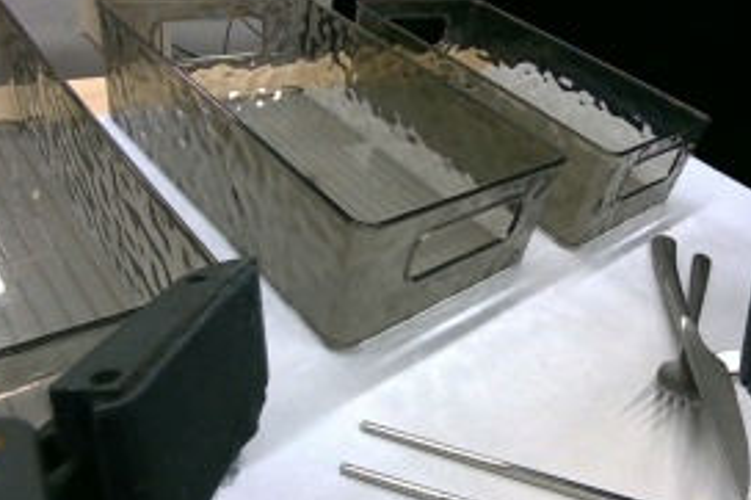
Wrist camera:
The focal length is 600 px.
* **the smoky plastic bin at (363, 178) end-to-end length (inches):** 10.9
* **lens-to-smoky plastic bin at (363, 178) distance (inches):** 16.3
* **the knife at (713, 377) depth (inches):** 12.4
